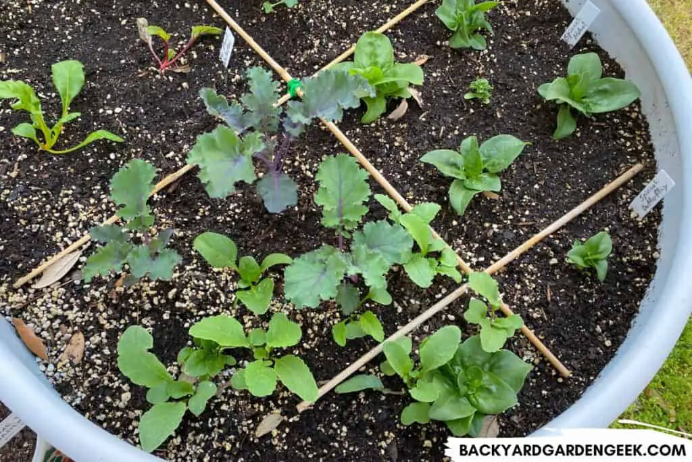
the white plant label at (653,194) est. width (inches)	0.8
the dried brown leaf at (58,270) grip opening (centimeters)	1.6
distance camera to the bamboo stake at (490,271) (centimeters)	94.3
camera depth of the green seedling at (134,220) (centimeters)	84.6
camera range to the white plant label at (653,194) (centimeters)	95.4
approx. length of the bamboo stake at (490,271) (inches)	16.2
